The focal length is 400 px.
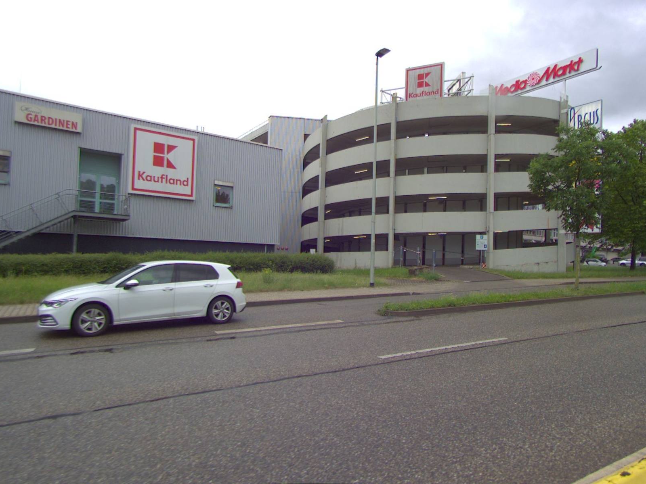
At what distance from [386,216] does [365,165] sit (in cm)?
576

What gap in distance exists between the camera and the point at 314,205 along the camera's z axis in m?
39.2

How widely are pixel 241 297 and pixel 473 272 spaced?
19.8 m

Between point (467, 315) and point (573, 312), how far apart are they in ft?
9.07

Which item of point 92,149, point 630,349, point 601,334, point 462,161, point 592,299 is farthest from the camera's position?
point 462,161

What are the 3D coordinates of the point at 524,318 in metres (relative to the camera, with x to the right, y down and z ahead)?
(4.75, 1.75, 9.46)

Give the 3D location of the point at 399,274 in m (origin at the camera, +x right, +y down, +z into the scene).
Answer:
(4.96, 2.01, 26.05)

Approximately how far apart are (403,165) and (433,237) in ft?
22.0

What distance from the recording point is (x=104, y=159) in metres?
24.1

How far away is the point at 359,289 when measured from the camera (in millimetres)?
16096

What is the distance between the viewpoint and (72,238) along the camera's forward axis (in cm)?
2235

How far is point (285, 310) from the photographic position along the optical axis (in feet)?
35.9

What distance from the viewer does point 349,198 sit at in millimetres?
35004

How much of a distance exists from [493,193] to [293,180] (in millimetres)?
20111

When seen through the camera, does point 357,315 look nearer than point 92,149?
Yes

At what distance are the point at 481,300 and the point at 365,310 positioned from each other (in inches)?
152

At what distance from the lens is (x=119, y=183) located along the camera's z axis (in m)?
23.5

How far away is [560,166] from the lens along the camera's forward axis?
50.5ft

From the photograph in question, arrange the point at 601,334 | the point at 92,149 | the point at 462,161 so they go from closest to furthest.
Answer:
the point at 601,334 → the point at 92,149 → the point at 462,161

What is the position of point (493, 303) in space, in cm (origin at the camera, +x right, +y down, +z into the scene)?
(526, 181, 1236)

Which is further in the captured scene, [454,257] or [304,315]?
[454,257]

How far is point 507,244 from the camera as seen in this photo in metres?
36.9

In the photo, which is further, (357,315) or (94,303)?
(357,315)
